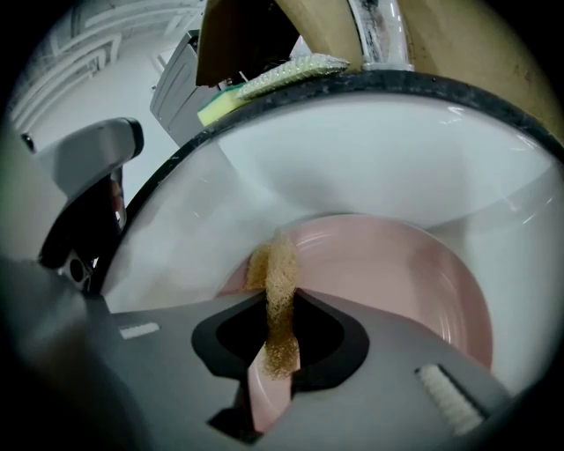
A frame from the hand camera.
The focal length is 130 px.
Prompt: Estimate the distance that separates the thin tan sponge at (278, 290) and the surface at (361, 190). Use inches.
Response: 4.7 in

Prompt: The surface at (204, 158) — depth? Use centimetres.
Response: 15.7 cm

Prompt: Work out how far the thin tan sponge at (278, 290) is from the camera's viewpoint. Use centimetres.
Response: 9.0 cm

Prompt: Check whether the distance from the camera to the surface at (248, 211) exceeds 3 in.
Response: Yes

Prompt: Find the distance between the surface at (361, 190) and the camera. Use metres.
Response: 0.122 m

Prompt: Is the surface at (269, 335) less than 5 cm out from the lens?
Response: No

